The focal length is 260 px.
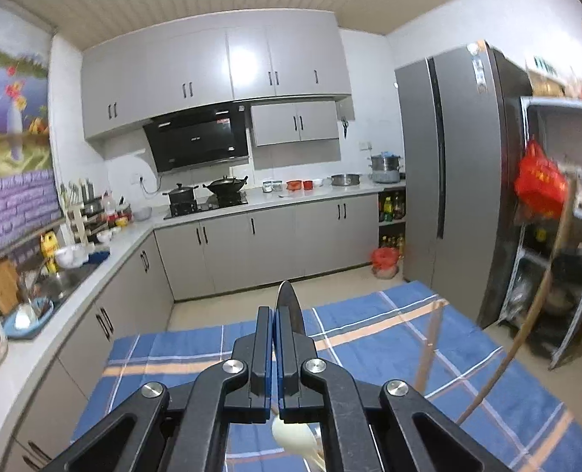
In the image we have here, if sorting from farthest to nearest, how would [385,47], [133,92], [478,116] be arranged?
[385,47], [133,92], [478,116]

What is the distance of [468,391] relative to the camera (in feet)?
0.986

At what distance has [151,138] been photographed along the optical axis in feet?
6.420

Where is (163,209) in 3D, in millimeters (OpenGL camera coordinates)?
(-1225, 264, -2302)

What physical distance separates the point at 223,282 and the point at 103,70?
225.9 cm

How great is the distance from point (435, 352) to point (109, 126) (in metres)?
2.507

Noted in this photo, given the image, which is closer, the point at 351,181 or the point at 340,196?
the point at 340,196

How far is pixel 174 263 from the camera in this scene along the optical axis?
2.002 meters

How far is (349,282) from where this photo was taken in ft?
7.283

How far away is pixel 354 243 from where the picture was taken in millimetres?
2351

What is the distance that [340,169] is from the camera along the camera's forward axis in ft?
8.821

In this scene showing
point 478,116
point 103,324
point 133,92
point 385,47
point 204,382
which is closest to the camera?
point 204,382

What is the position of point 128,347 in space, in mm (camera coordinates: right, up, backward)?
(-378, -262, -485)

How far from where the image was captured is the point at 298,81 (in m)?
1.984

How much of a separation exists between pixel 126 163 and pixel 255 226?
4.863 feet

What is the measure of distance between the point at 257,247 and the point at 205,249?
42.7 cm

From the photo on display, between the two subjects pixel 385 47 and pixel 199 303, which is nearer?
pixel 199 303

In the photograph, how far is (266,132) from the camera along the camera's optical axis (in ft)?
7.034

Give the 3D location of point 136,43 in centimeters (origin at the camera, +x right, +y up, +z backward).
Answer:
(-130.6, 172.4, -151.7)

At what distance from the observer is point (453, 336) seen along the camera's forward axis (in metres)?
0.432

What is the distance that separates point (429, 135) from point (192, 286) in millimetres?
2180

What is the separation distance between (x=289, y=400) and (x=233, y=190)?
7.303 feet

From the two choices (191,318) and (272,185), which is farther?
(272,185)
